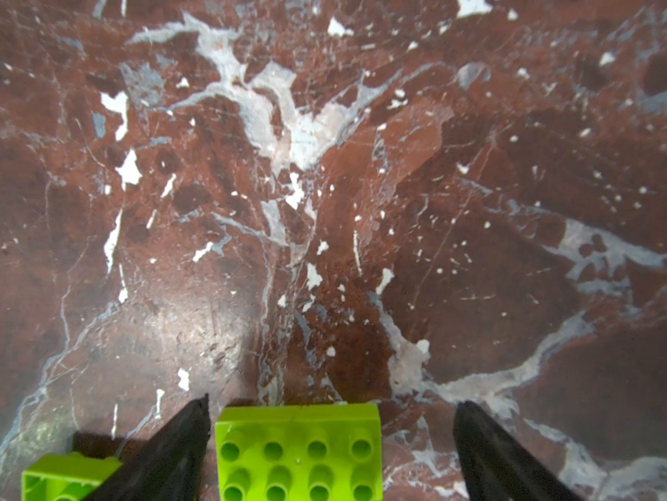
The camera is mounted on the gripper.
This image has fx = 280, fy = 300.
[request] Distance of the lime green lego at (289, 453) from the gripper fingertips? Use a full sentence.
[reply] The separation between the fingertips and the lime green lego at (289, 453) measures 1.1 inches.
